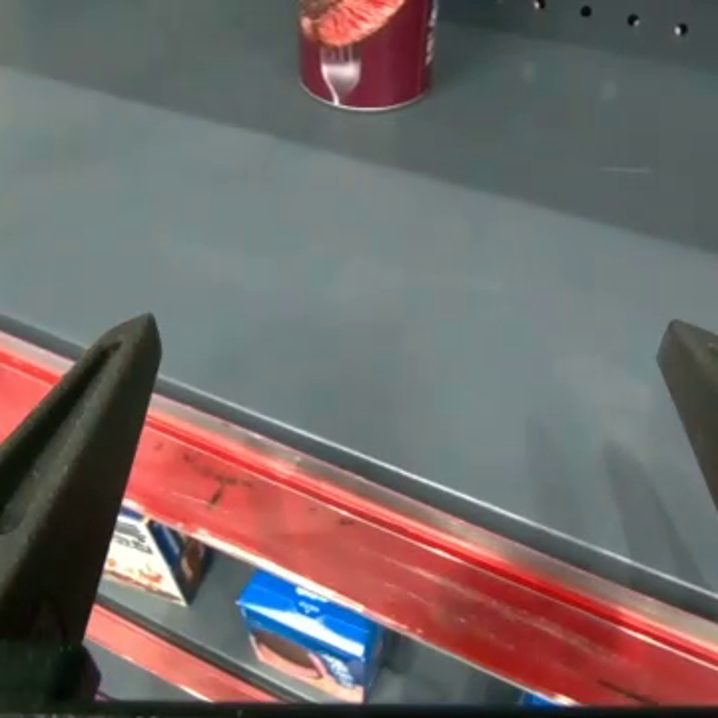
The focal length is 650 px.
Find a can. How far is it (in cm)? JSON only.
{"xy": [363, 36], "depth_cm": 26.4}
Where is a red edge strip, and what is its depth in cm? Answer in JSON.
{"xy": [443, 591], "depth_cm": 16.2}
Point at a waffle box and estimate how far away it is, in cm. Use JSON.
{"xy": [316, 639], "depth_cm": 40.9}
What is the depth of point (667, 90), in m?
0.270
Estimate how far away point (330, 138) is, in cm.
25.4
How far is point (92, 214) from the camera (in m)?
0.229
